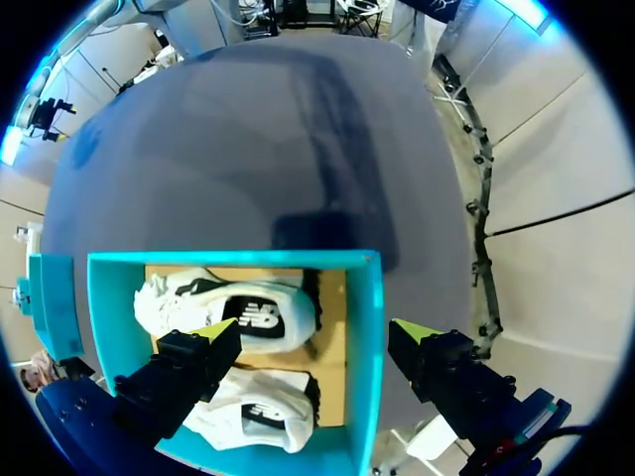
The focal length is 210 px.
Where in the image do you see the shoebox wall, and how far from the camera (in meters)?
(364,337), 0.185 meters

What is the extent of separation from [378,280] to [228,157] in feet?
1.042

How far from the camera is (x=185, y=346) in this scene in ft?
0.208

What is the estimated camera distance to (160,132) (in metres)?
0.336

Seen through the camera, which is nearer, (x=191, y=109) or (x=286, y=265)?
(x=286, y=265)

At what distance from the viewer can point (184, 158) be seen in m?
0.325

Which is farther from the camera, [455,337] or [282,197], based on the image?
[282,197]

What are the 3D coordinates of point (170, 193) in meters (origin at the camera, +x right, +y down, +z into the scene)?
(-0.272, -0.091, 0.316)

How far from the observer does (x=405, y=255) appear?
0.306 meters

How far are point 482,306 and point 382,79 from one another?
1.422 m

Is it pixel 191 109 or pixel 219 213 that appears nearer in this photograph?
pixel 219 213

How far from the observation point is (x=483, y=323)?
1010 millimetres

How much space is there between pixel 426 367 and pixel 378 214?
0.272m

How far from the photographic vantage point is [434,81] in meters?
1.265

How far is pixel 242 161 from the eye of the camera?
324 millimetres

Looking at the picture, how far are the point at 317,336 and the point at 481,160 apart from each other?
170.3cm

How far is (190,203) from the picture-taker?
0.313m

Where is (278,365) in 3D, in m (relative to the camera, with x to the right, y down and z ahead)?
(-0.057, 0.186, 0.276)
